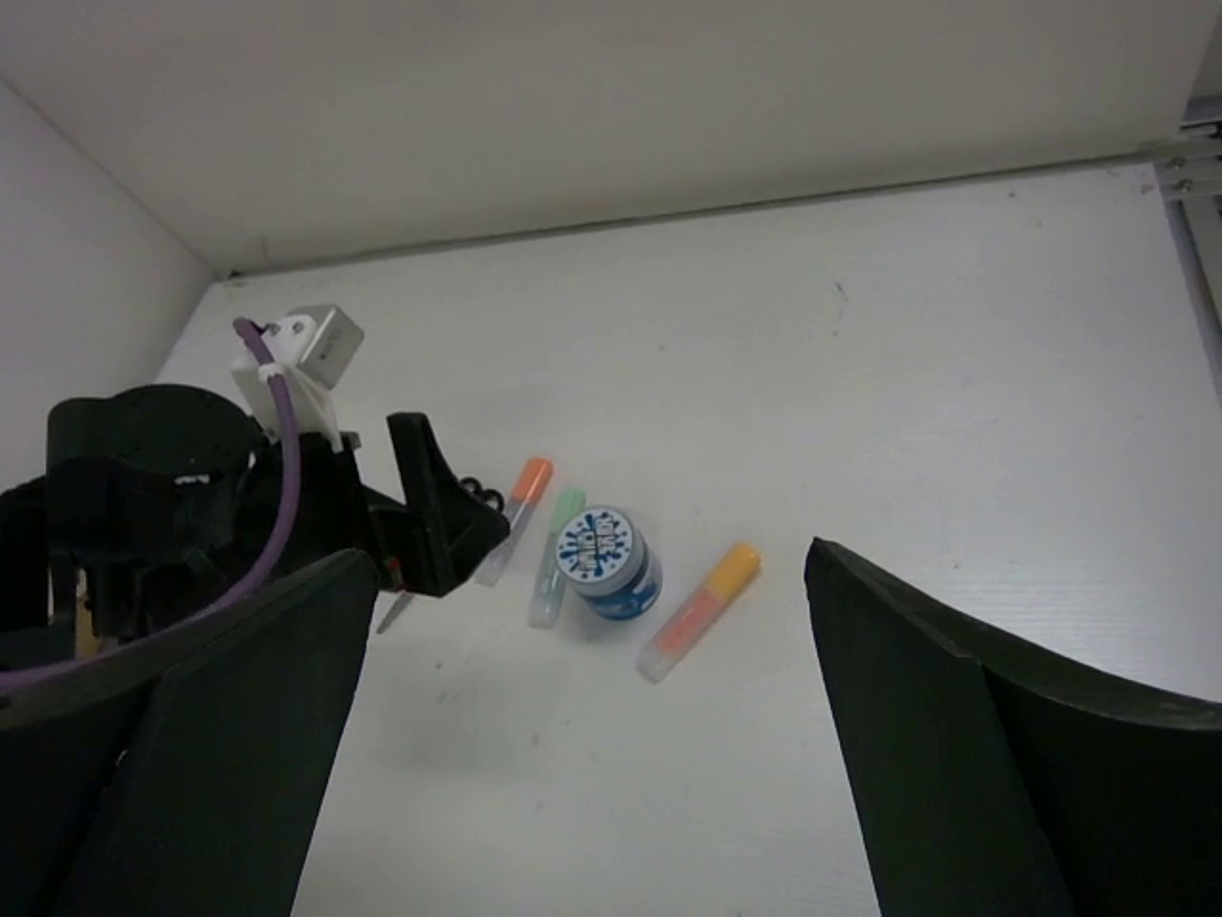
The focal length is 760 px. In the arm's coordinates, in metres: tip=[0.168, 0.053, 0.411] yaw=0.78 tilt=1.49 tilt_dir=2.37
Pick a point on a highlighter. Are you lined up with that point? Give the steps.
Highlighter: at (736, 568)
Spot straight below the gripper: (808, 848)
Error right in the image ≈ -0.022 m
Error up in the image ≈ 0.185 m
Image right, in the arm's axes = (cos(yaw), sin(yaw)) = (cos(0.78), sin(0.78)) = (0.711, 0.703)
Image up, in the arm's axes = (-sin(yaw), cos(yaw)) = (-0.703, 0.711)
Move = error right × image right + error up × image up = -0.022 × (0.711, 0.703) + 0.185 × (-0.703, 0.711) = (-0.146, 0.116) m
New position = tip + move = (0.168, 0.053) + (-0.146, 0.116) = (0.022, 0.169) m
Length of the move = √((-0.146)² + 0.116²) = 0.186 m
Lined up (within 0.02 m)? 0.186 ≥ 0.02, so no
